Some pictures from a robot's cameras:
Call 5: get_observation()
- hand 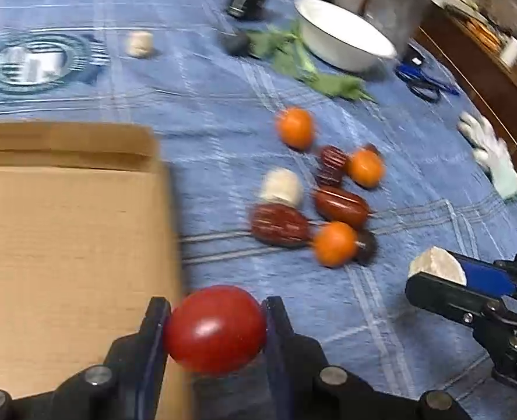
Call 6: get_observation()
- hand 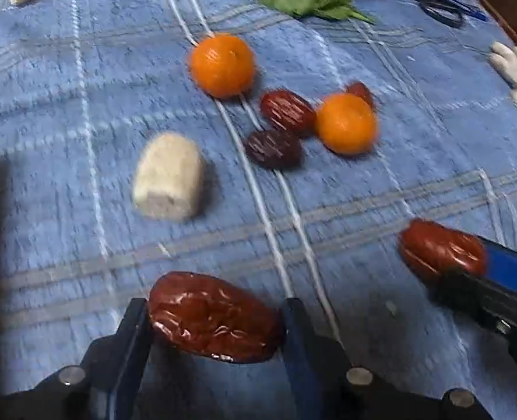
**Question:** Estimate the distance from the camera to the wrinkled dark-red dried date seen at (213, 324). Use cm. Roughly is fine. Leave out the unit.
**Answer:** 10

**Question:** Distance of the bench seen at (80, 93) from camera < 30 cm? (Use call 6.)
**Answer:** Yes.

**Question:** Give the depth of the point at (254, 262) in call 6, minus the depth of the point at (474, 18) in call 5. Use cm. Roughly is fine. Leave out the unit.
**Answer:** -68

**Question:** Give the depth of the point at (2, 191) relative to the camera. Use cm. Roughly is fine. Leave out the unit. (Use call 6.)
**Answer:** 13

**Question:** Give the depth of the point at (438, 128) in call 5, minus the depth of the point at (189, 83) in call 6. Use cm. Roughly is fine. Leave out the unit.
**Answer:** 26

